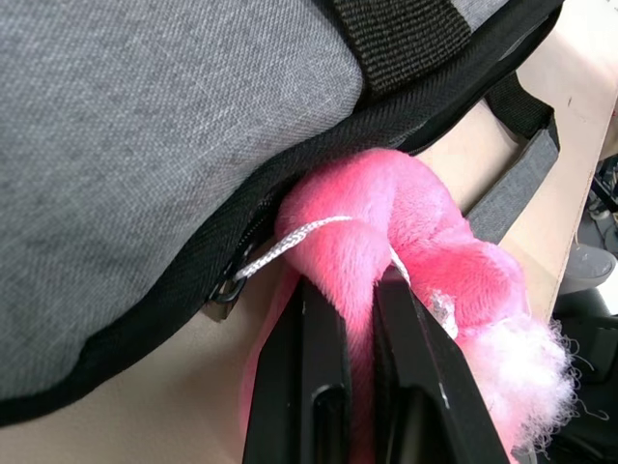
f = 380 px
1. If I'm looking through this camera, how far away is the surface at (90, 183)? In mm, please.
56
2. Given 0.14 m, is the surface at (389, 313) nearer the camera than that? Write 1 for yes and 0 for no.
1
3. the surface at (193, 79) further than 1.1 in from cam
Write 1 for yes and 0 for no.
1
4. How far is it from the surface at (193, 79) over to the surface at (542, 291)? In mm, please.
194
